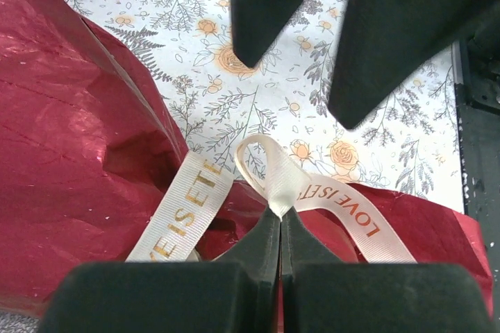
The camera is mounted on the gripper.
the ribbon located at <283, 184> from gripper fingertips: 0.029 m
